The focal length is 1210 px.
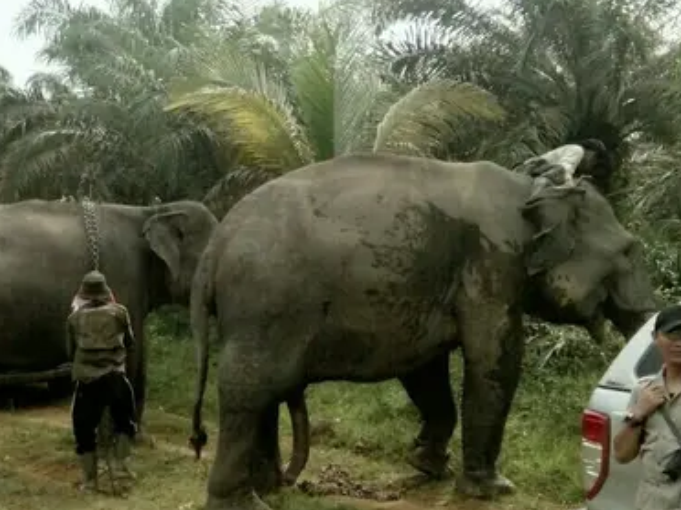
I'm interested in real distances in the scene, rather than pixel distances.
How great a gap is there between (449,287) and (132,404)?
2.60 metres

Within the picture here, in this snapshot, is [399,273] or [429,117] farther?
[429,117]

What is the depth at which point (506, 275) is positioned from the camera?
8.26 m

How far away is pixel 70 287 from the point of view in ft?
32.1

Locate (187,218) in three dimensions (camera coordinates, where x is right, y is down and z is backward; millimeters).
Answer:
(-1308, -314, -10290)

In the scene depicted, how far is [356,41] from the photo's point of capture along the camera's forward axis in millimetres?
13604

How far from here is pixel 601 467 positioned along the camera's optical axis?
17.0 ft

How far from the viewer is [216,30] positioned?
18337 mm

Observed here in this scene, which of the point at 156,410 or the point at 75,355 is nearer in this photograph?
the point at 75,355

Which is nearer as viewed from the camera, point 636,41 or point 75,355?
point 75,355

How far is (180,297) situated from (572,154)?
3.53 meters

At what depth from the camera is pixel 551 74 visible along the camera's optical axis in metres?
14.2

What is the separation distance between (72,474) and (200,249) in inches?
85.9

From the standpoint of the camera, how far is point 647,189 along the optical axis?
1257 cm

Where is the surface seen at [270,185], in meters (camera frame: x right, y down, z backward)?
(-0.48, -0.47, -8.15)

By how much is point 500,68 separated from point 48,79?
860cm

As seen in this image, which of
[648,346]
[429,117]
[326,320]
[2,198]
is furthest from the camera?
[2,198]

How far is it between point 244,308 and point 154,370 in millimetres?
6431

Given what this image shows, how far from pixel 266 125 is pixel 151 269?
2.98 m

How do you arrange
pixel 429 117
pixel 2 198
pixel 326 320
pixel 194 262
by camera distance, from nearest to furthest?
pixel 326 320 → pixel 194 262 → pixel 429 117 → pixel 2 198

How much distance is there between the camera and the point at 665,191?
1230 centimetres

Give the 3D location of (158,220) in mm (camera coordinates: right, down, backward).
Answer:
(-1549, -296, -10198)

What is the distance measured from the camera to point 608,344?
11.9 meters
